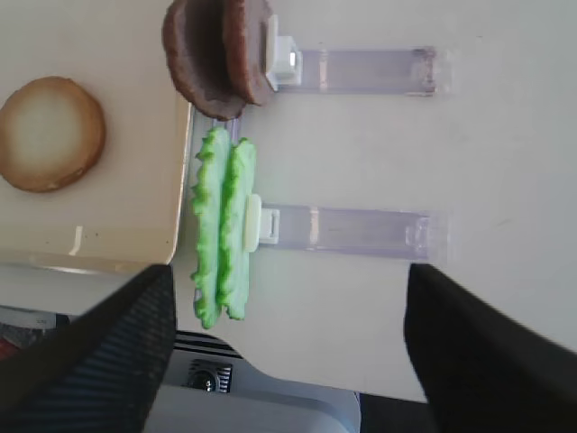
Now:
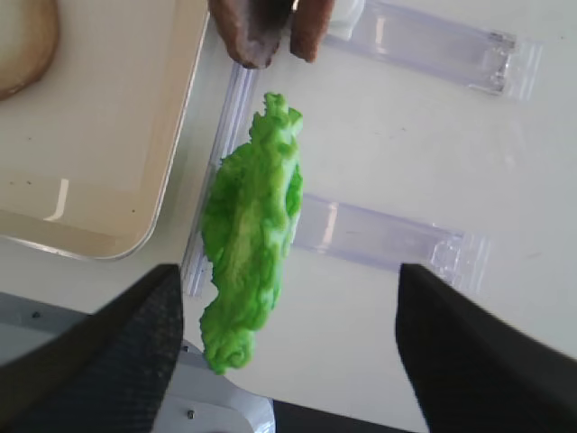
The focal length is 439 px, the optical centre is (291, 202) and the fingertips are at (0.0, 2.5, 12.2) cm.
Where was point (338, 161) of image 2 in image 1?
[310, 174]
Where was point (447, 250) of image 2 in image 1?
[418, 230]
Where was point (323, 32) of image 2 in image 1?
[248, 81]
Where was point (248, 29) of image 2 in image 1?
[204, 93]
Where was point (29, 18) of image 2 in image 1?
[82, 124]
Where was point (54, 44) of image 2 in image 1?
[102, 136]
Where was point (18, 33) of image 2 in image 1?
[76, 135]
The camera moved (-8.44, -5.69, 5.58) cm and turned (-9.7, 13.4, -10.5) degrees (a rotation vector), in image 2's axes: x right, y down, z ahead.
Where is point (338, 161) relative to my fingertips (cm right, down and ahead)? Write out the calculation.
Match in image 1: (310, 174)
Lens distortion: small
Without the rotation = (310, 174) rotated by (9.7, -13.4, 10.5) degrees = (218, 91)
Parallax in x = 218 − 338 = -120 px
Pixels from centre = 218 − 291 = -73 px
Depth = (focal length × move right − pixels from centre × move ahead) ÷ parallax = (439 × (-8.44) − (-73) × 5.58) ÷ (-120) = (-3705.16 − (-407.34)) ÷ (-120) = -3297.82 ÷ (-120) = 27.5 cm
Right of the camera = (x − centre x) × depth ÷ focal length = (338 − 291) × 27.5 ÷ 439 = 2.9 cm
Down from the camera = (y − centre y) × depth ÷ focal length = (161 − 202) × 27.5 ÷ 439 = -2.6 cm
Offset = (right, down, depth) − fingertips = (2.9, -2.6, 27.5) − (0.0, 2.5, 12.2) = (2.9, -5.1, 15.3) cm
Would the fingertips close on that exact spot? no
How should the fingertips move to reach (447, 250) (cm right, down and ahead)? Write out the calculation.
Match in image 1: (418, 230)
Lens distortion: small
Without the rotation = (418, 230) rotated by (9.7, -13.4, 10.5) degrees = (312, 169)
Parallax in x = 312 − 447 = -135 px
Pixels from centre = 312 − 291 = 21 px
Depth = (focal length × move right − pixels from centre × move ahead) ÷ parallax = (439 × (-8.44) − 21 × 5.58) ÷ (-135) = (-3705.16 − 117.18) ÷ (-135) = -3822.34 ÷ (-135) = 28.3 cm
Right of the camera = (x − centre x) × depth ÷ focal length = (447 − 291) × 28.3 ÷ 439 = 10.1 cm
Down from the camera = (y − centre y) × depth ÷ focal length = (250 − 202) × 28.3 ÷ 439 = 3.1 cm
Offset = (right, down, depth) − fingertips = (10.1, 3.1, 28.3) − (0.0, 2.5, 12.2) = (10.1, 0.6, 16.1) cm
Would the fingertips close on that exact spot? no
